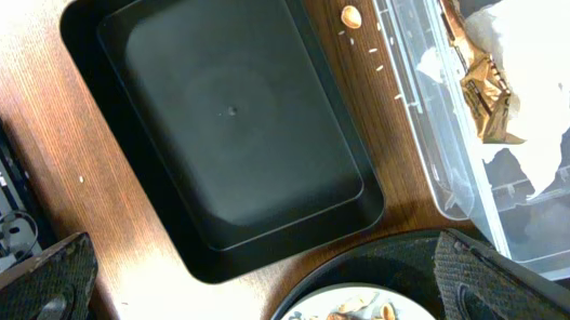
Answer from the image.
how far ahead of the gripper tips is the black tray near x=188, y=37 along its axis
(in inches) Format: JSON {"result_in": 9.7}
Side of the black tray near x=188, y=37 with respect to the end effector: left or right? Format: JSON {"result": "left"}
